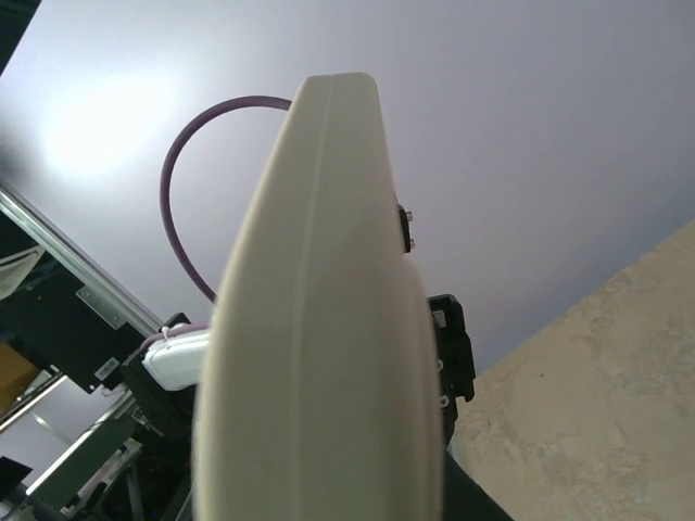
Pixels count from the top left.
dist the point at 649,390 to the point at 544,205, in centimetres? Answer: 32.1 cm
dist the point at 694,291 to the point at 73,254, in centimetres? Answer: 98.9 cm
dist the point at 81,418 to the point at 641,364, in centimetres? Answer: 406.4 cm
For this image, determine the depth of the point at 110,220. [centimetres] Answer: 78.0 cm
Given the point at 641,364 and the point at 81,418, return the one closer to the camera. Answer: The point at 641,364
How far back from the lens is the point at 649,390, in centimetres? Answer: 47.7 cm
